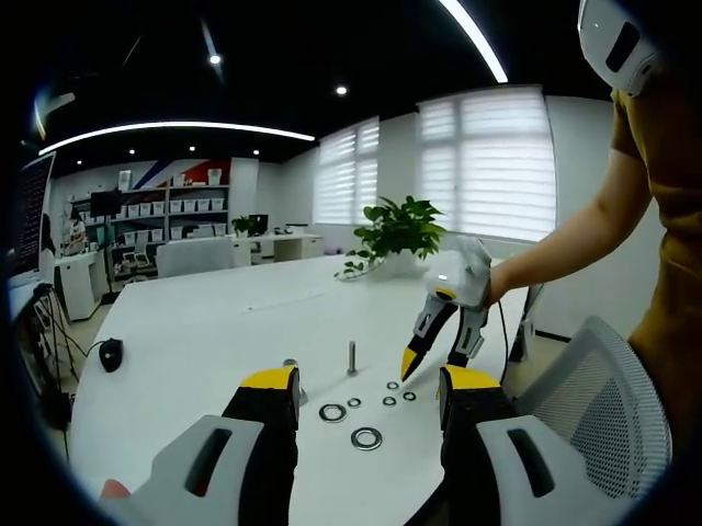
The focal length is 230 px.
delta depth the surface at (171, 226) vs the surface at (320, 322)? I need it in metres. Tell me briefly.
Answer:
Depth-wise, the surface at (171, 226) exceeds the surface at (320, 322) by 3.19 m.
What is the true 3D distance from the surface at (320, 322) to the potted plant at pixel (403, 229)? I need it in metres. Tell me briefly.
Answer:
Straight-line distance, the surface at (320, 322) to the potted plant at pixel (403, 229): 0.58 m.
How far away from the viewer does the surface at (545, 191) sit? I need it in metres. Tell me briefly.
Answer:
Looking through the camera, the surface at (545, 191) is about 1.59 m away.
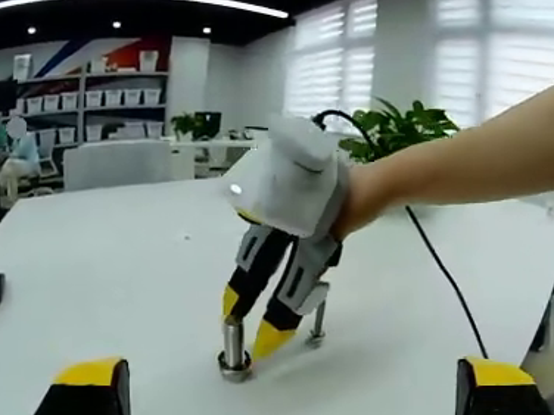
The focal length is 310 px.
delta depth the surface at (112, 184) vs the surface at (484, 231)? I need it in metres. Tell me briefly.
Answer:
Depth-wise, the surface at (112, 184) exceeds the surface at (484, 231) by 0.26 m.
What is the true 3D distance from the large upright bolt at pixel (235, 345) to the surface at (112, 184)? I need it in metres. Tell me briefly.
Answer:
Straight-line distance, the large upright bolt at pixel (235, 345) to the surface at (112, 184): 1.02 m.
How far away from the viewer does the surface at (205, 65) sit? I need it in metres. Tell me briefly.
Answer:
Looking through the camera, the surface at (205, 65) is about 5.27 m away.
